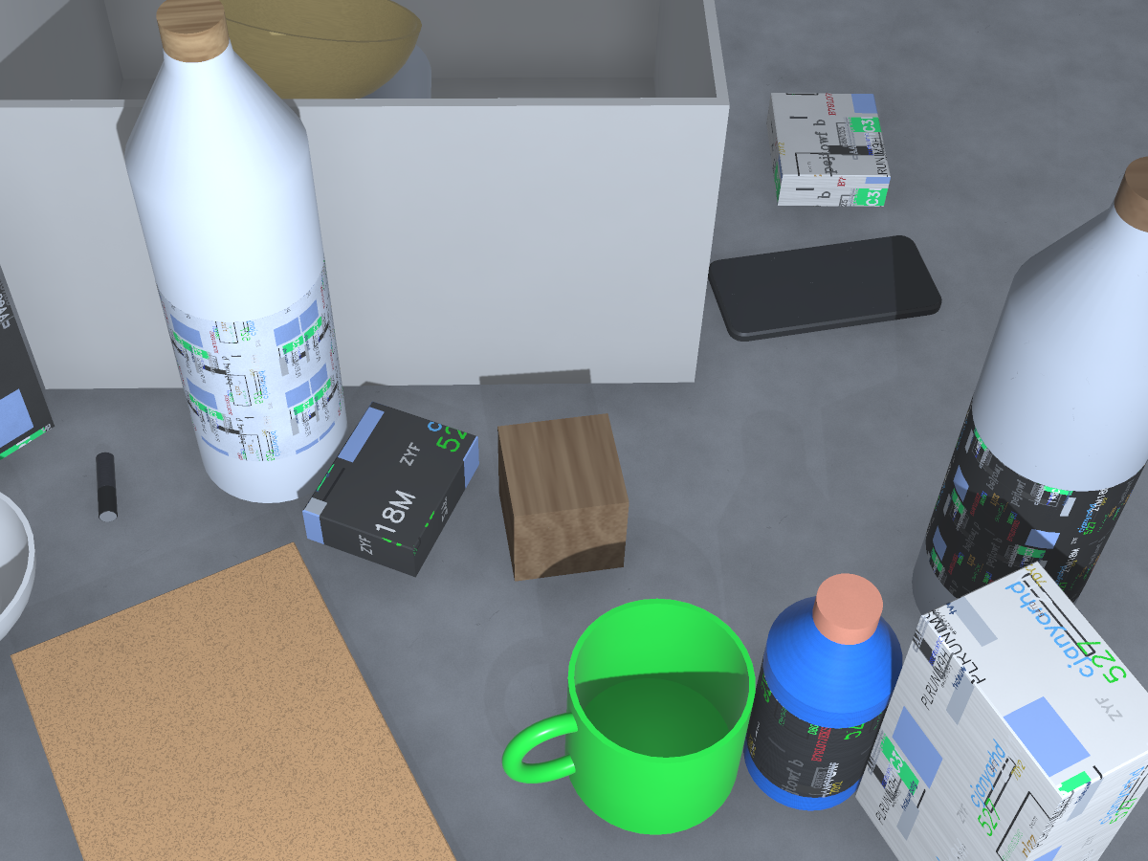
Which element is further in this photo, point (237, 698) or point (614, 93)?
point (614, 93)

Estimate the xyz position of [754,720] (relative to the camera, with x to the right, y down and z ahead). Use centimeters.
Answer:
(9.0, 14.5, 79.2)

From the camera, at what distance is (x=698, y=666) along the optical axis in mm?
828

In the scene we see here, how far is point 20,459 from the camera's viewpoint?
3.080 feet

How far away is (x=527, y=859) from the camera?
31.11 inches

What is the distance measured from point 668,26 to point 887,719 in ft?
1.713

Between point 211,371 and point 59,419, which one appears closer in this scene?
point 211,371

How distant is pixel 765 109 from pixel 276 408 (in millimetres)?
477

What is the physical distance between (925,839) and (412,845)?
24.5 cm

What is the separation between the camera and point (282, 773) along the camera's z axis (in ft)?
2.546

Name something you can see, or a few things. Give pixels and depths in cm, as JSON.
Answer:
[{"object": "cube", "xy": [562, 496], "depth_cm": 85.4}, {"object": "battery", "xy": [106, 487], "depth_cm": 91.5}]

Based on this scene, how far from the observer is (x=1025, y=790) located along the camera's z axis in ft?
2.138

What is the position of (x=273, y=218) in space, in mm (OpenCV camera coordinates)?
(-145, -102, 762)

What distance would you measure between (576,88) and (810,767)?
57.8cm

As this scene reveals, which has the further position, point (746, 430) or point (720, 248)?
point (720, 248)

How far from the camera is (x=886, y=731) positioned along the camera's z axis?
75.3 cm

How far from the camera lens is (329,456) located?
3.022ft

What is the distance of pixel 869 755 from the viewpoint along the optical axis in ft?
2.584
